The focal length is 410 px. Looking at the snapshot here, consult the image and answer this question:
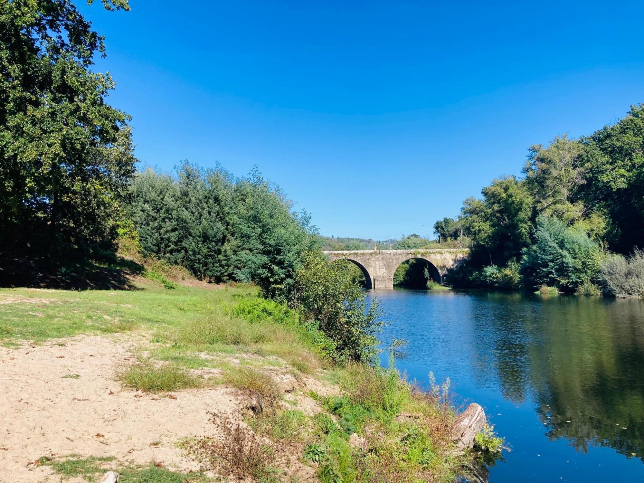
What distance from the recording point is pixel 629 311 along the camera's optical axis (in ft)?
94.3

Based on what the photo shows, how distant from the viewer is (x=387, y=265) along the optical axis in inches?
2562

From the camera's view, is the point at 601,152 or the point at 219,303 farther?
the point at 601,152

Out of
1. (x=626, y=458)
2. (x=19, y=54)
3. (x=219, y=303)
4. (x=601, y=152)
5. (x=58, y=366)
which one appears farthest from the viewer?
(x=601, y=152)

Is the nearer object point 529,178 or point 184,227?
point 184,227

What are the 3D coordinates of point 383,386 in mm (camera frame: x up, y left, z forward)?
(-3933, -1660, 11070)

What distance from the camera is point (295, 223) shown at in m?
21.9

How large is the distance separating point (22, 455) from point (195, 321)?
8132 mm

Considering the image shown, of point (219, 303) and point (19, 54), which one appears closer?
point (19, 54)

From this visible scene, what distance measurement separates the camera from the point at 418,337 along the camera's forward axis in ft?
74.4

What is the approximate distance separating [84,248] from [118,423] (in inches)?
920

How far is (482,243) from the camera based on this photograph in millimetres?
56969

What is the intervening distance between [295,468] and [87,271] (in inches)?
810

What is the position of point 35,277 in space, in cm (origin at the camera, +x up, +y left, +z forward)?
(-168, 1330, 1902)

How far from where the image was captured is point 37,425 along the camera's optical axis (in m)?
5.88

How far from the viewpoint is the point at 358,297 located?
16141mm

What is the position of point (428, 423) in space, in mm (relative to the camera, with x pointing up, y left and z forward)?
(-4297, -2511, 9656)

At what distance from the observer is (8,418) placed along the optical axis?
19.2ft

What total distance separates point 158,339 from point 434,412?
25.0 feet

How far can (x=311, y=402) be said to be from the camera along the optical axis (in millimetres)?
9500

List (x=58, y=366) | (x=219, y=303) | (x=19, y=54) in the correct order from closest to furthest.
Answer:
1. (x=58, y=366)
2. (x=19, y=54)
3. (x=219, y=303)

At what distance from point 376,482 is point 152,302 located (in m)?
13.6

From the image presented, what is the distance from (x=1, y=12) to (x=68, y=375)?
14.4 meters
